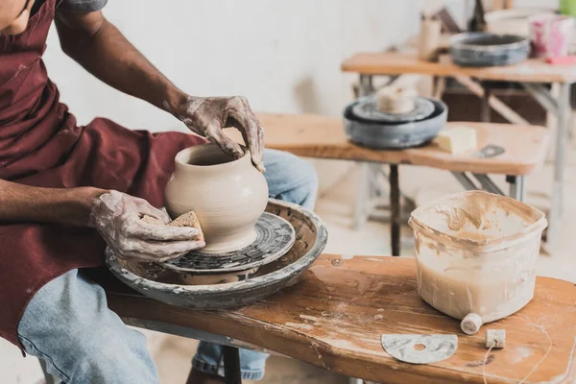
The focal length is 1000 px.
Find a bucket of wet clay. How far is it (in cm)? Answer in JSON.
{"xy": [477, 253], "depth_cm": 148.1}
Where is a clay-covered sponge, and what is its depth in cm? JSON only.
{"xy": [180, 222], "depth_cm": 160.7}
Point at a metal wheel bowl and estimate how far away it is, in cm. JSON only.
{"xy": [235, 280], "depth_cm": 160.9}
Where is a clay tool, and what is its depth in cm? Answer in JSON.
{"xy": [420, 348], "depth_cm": 148.4}
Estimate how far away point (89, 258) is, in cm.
164.5
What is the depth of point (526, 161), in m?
2.400
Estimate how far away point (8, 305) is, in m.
1.559
